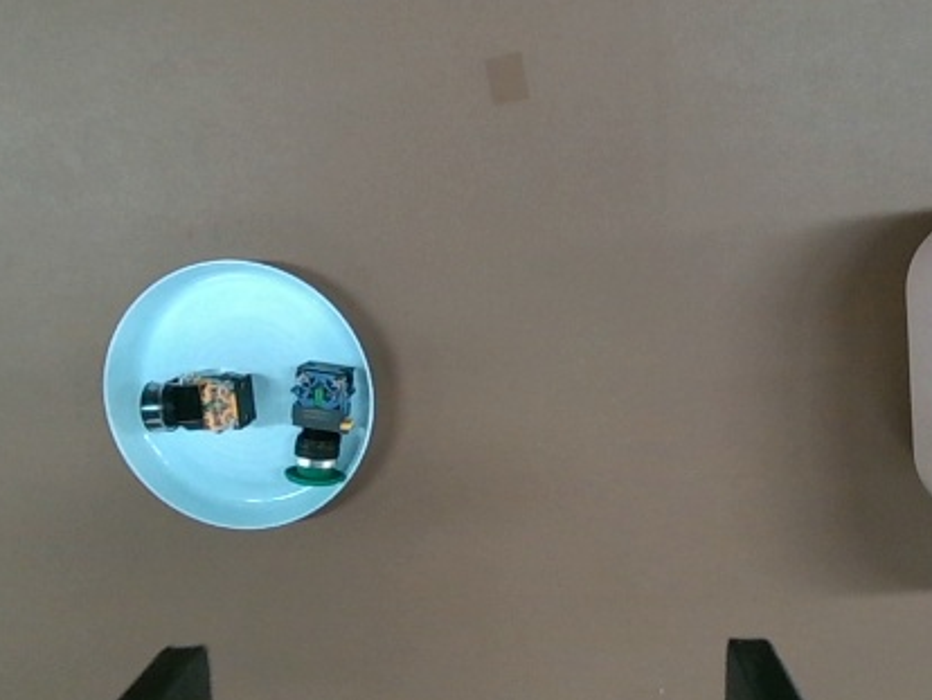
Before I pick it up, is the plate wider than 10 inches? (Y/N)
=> N
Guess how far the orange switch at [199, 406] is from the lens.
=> 22.3 inches
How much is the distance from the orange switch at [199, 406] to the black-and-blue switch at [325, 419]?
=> 3.3 inches
